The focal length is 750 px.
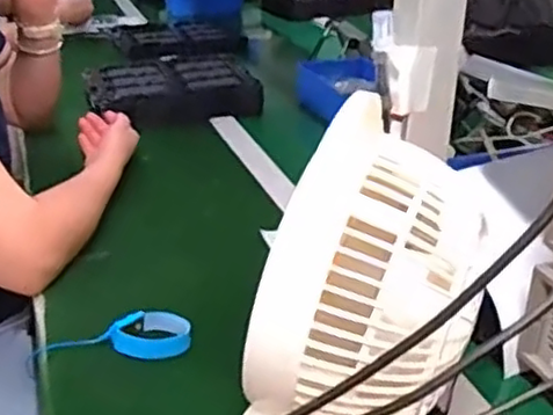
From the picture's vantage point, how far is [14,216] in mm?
779

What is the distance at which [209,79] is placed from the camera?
4.242 feet

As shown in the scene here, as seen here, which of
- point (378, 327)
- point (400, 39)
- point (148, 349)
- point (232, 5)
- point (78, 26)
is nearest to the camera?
point (378, 327)

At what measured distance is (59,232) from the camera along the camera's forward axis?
0.816 m

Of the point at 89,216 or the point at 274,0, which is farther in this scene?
the point at 274,0

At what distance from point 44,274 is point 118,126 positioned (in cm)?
26.8

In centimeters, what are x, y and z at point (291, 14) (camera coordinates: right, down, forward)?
(4.1, -52.7, 204.0)

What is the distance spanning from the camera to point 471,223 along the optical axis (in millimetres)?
504

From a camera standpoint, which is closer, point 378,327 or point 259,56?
point 378,327

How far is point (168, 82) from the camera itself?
4.162ft

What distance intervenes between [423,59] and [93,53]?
1.544 meters

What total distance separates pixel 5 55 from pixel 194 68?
36.0 centimetres

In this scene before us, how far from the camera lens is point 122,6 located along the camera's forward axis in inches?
79.90

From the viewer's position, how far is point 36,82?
1.119 metres

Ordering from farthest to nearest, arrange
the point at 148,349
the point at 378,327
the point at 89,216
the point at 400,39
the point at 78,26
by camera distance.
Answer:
the point at 78,26 → the point at 89,216 → the point at 148,349 → the point at 400,39 → the point at 378,327

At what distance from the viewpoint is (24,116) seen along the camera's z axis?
1.119 metres

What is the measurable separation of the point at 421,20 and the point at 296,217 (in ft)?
0.671

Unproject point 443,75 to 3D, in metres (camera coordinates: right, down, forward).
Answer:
(0.131, -0.103, 0.592)

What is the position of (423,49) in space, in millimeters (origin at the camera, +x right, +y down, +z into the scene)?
(112, -121, 575)

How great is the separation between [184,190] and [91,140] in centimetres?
19.2

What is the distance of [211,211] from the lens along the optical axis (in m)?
0.918

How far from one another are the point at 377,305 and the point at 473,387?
0.746ft

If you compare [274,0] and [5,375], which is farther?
[274,0]
